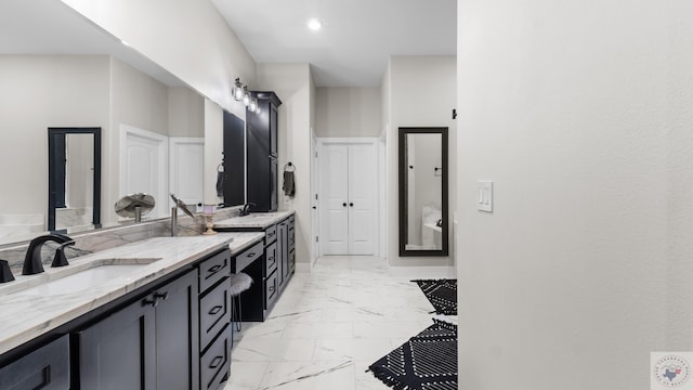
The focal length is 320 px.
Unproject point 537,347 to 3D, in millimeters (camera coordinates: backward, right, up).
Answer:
(-898, 533, -424)

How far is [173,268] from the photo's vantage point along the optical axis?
1315 mm

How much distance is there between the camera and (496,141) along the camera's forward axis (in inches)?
45.5

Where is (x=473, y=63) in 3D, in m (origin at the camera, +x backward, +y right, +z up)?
(-1.34, 0.53, 0.55)

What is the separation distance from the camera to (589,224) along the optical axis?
0.70 m

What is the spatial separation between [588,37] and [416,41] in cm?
366

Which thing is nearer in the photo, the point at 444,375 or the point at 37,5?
the point at 37,5

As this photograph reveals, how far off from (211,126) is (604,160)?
2.97 m

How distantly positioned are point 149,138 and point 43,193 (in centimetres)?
78

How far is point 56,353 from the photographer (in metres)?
0.81

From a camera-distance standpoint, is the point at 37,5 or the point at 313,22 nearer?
the point at 37,5

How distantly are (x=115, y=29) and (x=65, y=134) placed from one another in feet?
2.25

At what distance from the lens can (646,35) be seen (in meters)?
0.55

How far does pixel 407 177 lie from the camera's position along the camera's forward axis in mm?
4352

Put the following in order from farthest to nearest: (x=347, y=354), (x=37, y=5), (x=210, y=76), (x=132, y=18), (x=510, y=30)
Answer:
(x=210, y=76), (x=347, y=354), (x=132, y=18), (x=37, y=5), (x=510, y=30)

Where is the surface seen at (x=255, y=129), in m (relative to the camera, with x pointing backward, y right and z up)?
(-4.07, -1.16, 0.83)

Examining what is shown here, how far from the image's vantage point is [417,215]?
4.38m

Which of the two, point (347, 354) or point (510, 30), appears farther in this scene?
point (347, 354)

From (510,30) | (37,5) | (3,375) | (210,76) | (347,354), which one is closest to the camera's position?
(3,375)

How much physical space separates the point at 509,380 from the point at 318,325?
6.45ft

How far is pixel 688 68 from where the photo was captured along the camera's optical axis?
49 centimetres

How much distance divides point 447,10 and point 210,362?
3.70 meters

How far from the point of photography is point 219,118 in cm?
320
